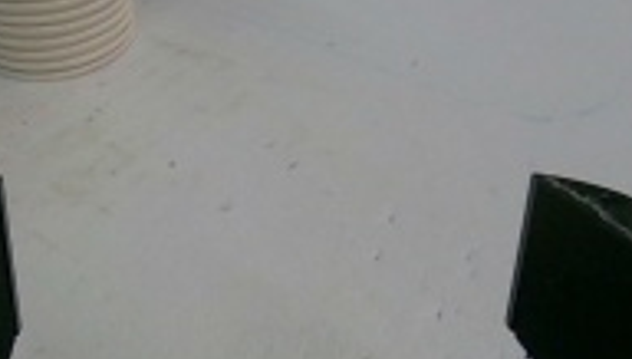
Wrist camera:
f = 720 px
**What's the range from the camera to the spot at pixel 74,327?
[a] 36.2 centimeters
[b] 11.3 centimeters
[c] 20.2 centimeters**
[c]

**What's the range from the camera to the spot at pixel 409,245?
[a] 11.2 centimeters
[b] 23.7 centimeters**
[b]

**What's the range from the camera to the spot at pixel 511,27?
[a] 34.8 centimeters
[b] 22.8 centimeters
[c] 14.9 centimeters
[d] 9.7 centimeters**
[a]

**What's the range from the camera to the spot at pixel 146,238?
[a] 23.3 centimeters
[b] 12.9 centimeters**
[a]

